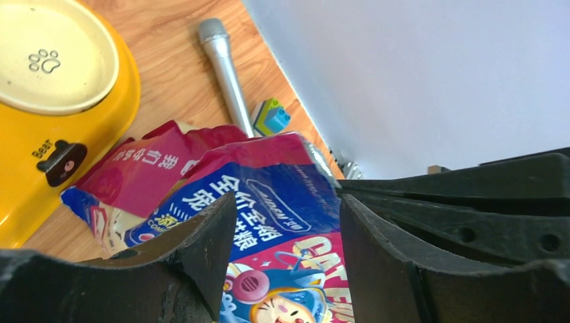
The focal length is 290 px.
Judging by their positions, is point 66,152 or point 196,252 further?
point 66,152

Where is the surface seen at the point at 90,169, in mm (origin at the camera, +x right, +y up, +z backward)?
(-236, -6, -339)

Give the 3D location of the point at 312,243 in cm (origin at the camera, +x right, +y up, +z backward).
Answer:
(1.9, -6.6, -24.5)

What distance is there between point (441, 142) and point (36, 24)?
0.717 meters

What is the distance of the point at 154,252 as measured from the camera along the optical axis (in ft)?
0.243

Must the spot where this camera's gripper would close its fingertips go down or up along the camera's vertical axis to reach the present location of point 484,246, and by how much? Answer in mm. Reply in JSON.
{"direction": "down", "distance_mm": 23}

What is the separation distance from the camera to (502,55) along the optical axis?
0.500 m

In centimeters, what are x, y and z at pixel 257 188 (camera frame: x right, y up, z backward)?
(-2.2, -1.6, -19.3)

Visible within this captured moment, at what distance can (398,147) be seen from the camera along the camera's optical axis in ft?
2.370

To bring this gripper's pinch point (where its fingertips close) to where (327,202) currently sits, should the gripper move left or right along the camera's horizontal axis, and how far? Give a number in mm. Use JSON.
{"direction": "right", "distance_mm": 24}

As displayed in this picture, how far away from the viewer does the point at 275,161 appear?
0.567 feet

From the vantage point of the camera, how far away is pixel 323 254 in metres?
0.251

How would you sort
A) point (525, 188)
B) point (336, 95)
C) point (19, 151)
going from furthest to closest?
point (336, 95) > point (19, 151) > point (525, 188)

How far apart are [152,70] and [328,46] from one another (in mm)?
368

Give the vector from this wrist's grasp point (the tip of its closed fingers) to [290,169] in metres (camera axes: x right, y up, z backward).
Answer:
(0.001, 0.015, -0.022)

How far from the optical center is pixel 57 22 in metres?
0.312

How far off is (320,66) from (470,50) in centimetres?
29.6

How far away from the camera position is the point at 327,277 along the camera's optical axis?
266 millimetres

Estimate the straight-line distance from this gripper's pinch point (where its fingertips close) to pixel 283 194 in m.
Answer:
0.036

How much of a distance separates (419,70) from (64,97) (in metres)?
0.581

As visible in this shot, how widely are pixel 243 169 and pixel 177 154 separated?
5.05 inches

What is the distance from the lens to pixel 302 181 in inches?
6.85

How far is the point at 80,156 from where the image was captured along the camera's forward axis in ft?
1.034

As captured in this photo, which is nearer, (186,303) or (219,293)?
(186,303)

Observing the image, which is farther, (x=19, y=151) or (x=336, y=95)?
(x=336, y=95)

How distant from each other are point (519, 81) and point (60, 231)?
28.64 inches

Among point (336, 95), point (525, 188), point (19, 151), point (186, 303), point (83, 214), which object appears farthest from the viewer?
point (336, 95)
